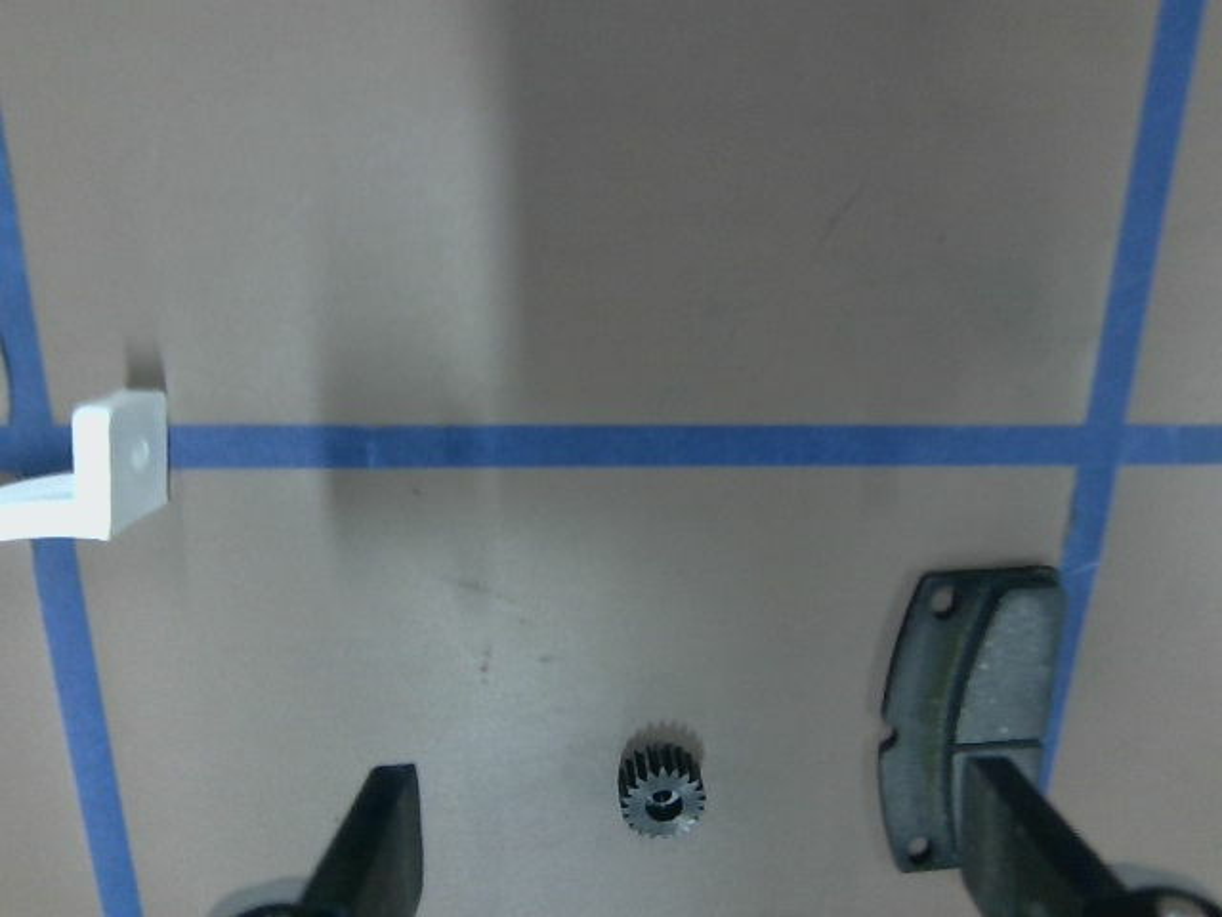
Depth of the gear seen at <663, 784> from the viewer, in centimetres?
The gear seen at <663, 784> is at a depth of 21.9 centimetres.
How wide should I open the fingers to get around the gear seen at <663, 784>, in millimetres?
The real-world width of the gear seen at <663, 784> is close to 21 millimetres.
